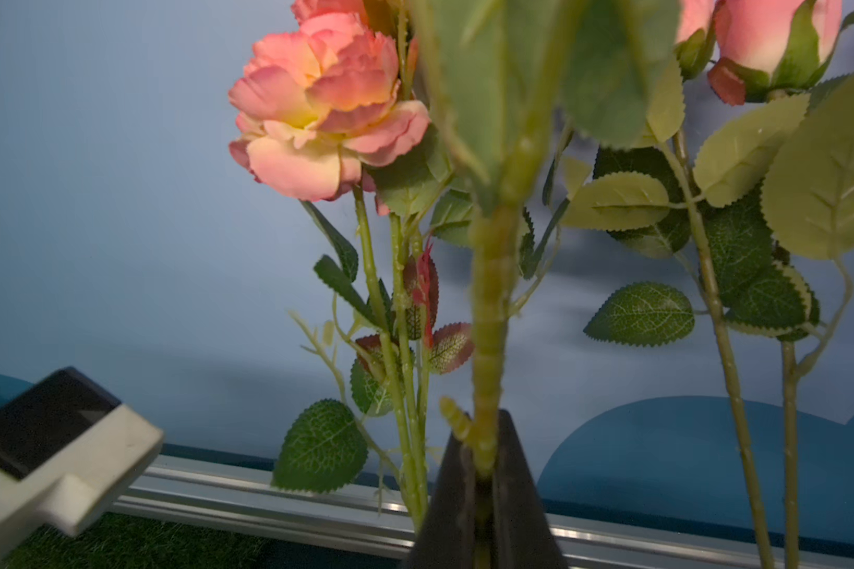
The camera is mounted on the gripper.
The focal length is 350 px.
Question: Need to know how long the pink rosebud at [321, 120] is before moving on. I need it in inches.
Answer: It's 2.7 in long.

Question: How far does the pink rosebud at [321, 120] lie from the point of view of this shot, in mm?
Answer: Around 116 mm.

